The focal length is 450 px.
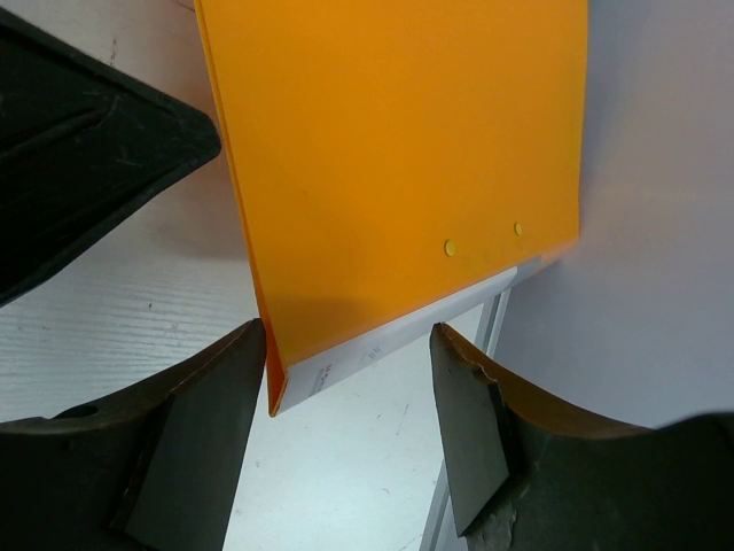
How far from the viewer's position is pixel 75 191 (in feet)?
0.353

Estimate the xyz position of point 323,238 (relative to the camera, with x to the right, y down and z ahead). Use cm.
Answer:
(-1.6, -1.6, 16.5)

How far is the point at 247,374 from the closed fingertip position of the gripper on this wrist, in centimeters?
3.7

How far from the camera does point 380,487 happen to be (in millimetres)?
334

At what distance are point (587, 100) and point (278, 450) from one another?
1.210 ft

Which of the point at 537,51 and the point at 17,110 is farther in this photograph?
the point at 537,51

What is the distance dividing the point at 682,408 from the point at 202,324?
31.1cm

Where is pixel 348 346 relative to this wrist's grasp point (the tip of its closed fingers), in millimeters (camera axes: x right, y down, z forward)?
(-2, 10, 36)

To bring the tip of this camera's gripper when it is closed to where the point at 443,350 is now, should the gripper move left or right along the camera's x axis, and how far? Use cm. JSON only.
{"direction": "right", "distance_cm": 2.8}

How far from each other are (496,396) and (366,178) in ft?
0.376

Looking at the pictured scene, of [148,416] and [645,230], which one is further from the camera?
[645,230]

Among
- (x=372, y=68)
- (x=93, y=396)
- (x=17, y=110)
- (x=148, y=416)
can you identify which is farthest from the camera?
(x=93, y=396)

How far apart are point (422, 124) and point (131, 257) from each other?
0.149 meters

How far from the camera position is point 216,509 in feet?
0.331

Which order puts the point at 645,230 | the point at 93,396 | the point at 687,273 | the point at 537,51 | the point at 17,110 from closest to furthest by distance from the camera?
the point at 17,110, the point at 93,396, the point at 537,51, the point at 687,273, the point at 645,230

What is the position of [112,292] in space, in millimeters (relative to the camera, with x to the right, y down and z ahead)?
(-120, 5, 210)

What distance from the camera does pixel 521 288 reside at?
0.406m

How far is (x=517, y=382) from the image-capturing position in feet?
0.307

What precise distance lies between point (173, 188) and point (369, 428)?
0.203 metres

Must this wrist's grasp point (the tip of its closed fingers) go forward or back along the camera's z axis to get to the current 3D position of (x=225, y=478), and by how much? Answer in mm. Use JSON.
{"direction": "back", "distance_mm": 41}

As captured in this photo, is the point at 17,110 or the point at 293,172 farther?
the point at 293,172

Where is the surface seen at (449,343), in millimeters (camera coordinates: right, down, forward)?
(22, 17, 122)

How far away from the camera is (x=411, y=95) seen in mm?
191

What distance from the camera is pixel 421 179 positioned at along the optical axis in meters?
0.203

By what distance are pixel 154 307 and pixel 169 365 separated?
33mm

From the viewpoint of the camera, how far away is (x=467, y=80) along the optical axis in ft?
0.732

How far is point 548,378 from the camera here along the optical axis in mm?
374
